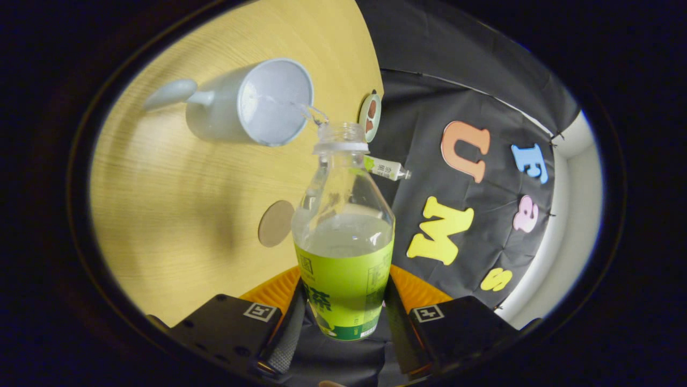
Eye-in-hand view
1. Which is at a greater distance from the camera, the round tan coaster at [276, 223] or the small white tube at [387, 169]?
The small white tube is the more distant one.
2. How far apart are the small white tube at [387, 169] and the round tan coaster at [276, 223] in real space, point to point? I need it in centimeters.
36.2 centimetres or so.
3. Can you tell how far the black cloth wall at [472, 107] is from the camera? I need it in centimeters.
60.7 centimetres, roughly.
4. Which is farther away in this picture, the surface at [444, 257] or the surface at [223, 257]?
The surface at [444, 257] is more distant.
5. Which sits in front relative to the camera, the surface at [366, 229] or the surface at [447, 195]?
The surface at [366, 229] is in front.
